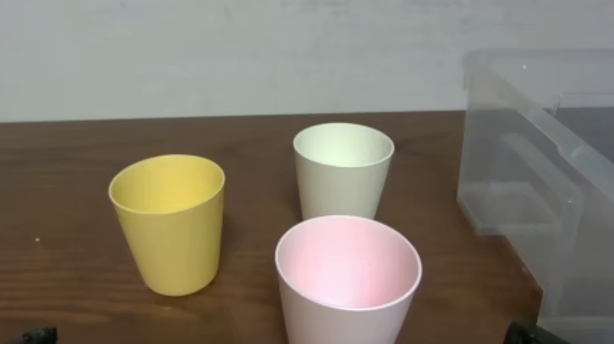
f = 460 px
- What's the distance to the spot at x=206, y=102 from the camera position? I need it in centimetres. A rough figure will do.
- That's 60 cm.
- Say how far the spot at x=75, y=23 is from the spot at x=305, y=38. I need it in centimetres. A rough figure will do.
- They're about 28 cm apart.
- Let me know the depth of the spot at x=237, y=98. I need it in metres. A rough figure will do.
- That's 0.60 m.
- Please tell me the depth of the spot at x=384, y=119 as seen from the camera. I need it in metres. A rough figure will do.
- I'd estimate 0.62 m.
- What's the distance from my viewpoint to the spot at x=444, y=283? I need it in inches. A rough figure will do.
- 14 in from the camera.
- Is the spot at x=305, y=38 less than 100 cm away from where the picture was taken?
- yes
